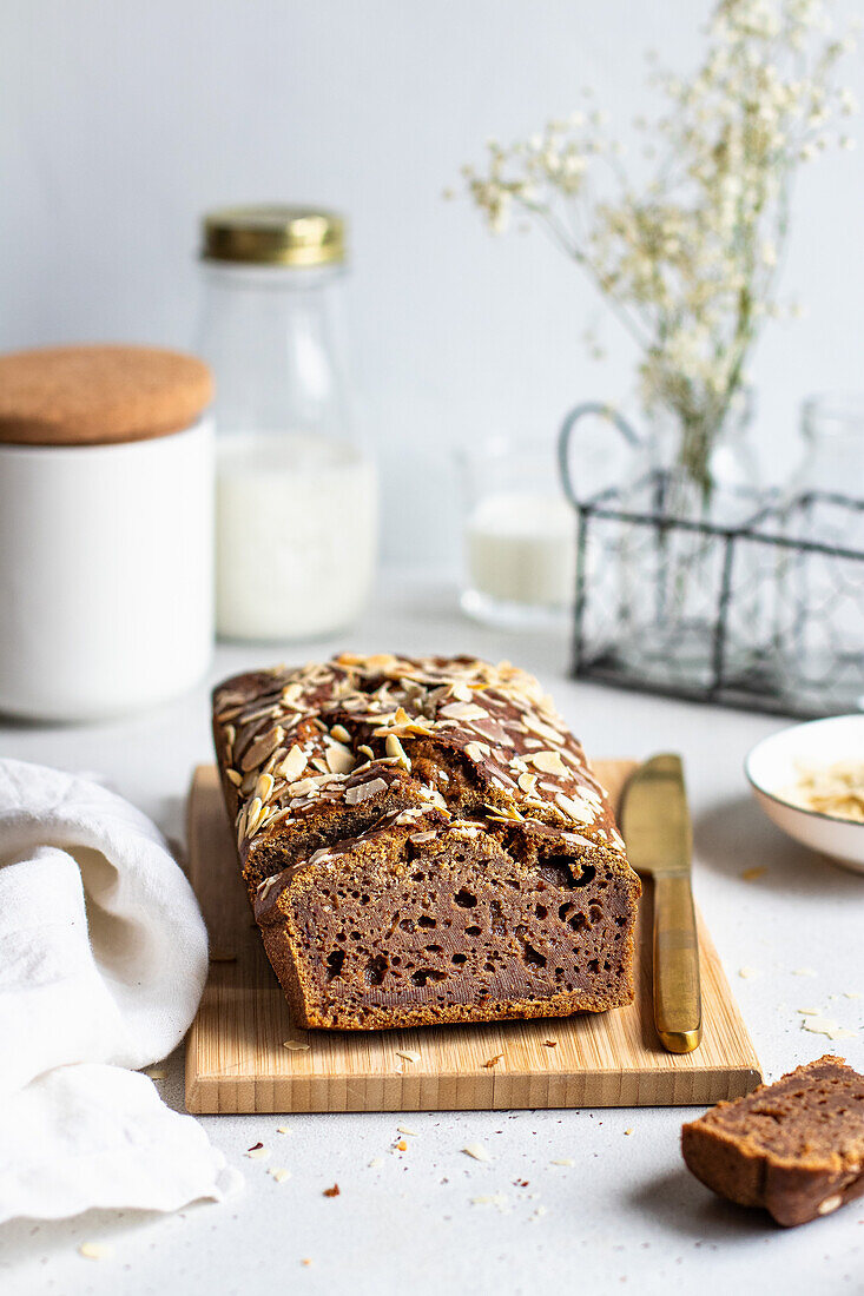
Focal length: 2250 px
sensor-to-loaf of bread @ <424, 844> distance: 25.8 inches
camera range gap the glass milk bottle @ <285, 425> over the wooden cutting board @ <447, 1052>: 12.5 inches
the gold knife @ <671, 893> distance from lens: 28.5 inches
depth reading for the spot at <705, 476>: 36.1 inches
the gold bottle cap @ <274, 236> camera distance: 35.9 inches
